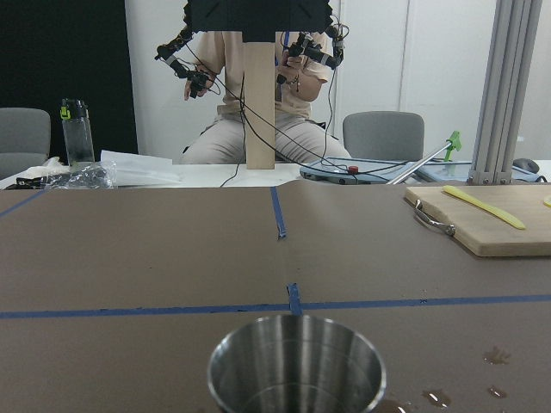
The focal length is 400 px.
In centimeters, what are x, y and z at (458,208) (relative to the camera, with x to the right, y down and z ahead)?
(25.2, 0.0, 55.2)

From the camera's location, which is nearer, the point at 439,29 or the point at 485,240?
the point at 485,240

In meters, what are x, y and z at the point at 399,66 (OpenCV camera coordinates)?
(0.790, -0.914, 2.571)

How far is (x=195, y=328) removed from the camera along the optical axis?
0.318 meters

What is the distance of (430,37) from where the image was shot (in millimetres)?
2530

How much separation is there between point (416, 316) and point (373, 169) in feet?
2.986

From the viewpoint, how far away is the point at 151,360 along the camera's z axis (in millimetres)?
282

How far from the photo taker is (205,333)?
312 millimetres

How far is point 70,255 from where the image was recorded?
450mm

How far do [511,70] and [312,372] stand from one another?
2.339 ft

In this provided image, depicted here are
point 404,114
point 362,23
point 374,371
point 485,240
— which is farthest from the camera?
point 362,23

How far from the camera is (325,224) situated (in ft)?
1.768

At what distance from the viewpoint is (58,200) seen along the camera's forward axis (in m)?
0.646

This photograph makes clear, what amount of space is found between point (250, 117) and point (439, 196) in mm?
798

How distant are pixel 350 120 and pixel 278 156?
19.38 inches

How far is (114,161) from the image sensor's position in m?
1.091

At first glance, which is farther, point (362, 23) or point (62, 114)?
point (362, 23)

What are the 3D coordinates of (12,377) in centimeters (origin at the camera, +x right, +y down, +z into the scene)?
(-17.6, 11.3, 26.5)

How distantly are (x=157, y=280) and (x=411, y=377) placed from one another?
246mm

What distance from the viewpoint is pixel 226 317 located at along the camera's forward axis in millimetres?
334

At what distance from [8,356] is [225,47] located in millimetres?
1547

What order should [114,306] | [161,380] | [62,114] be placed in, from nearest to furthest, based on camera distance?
[161,380] → [114,306] → [62,114]

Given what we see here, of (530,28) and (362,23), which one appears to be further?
(362,23)
